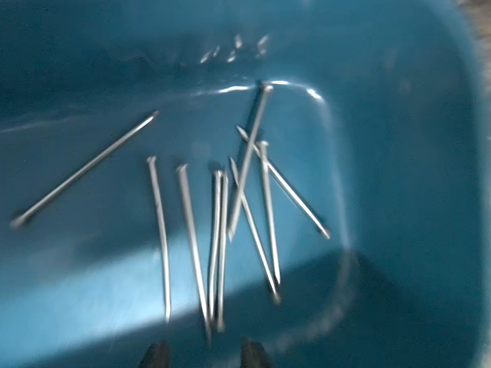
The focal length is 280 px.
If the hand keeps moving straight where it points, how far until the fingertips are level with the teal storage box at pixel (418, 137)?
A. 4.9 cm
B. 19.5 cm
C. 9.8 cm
A. 4.9 cm
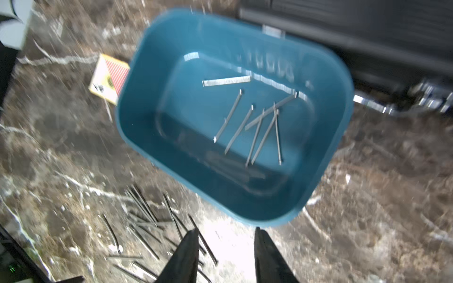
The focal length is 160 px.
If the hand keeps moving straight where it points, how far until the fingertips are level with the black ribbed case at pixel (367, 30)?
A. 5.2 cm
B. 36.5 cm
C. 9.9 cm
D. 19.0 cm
C. 9.9 cm
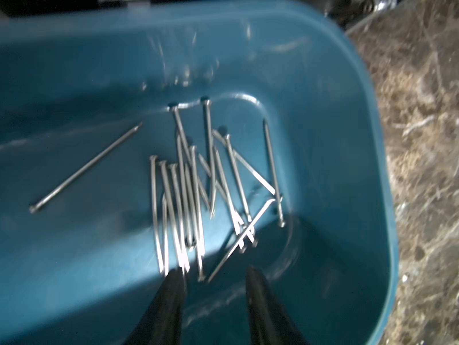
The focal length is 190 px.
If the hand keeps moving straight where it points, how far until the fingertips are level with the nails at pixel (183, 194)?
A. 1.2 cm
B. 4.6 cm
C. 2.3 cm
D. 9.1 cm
B. 4.6 cm
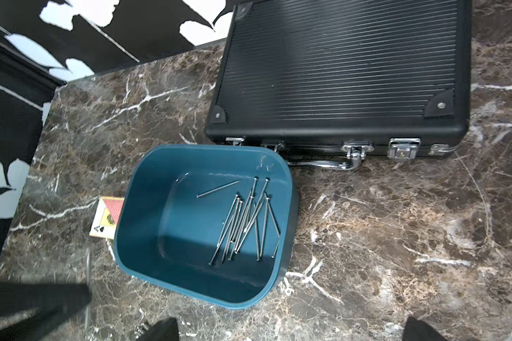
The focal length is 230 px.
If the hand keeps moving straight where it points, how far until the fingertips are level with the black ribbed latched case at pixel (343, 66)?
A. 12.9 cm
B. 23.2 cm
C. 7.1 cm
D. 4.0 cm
B. 23.2 cm
